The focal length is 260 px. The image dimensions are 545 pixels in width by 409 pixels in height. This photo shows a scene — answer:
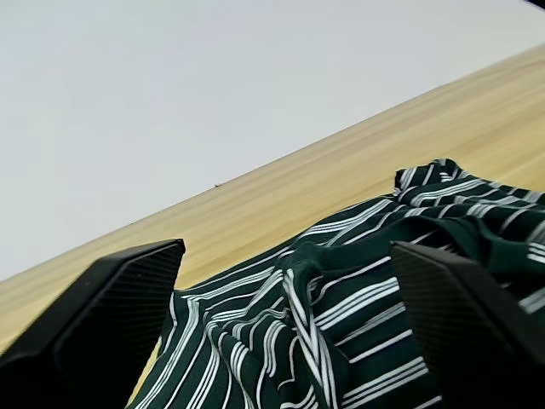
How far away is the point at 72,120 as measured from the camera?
0.626 m

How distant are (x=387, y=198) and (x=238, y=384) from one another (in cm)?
22.8

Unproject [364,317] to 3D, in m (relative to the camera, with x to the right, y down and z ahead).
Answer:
(0.053, 0.058, 0.155)

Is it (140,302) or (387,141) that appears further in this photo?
(387,141)

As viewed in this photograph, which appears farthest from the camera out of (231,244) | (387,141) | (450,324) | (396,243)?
(387,141)

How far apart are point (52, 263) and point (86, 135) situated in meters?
0.355

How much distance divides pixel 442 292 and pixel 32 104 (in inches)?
33.82

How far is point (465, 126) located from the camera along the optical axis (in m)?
0.444

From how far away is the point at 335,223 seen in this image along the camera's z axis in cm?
27.1

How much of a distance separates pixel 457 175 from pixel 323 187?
7.94 inches

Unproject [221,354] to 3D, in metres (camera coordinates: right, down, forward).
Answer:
(-0.040, 0.097, 0.186)

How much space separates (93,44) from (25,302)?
572mm

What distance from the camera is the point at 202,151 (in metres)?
0.726

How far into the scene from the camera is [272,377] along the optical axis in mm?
147

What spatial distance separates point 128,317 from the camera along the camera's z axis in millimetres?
65

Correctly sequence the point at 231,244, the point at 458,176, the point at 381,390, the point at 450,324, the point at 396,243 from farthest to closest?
the point at 231,244 > the point at 458,176 > the point at 381,390 > the point at 396,243 > the point at 450,324

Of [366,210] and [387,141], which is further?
[387,141]

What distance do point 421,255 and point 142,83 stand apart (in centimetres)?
76.2

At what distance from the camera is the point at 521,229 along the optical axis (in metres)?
0.154

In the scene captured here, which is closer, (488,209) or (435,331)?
(435,331)

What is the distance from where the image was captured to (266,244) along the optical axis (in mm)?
332

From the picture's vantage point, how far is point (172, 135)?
0.693 m

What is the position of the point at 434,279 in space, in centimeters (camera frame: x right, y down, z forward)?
(4.1, 1.5, 6.8)
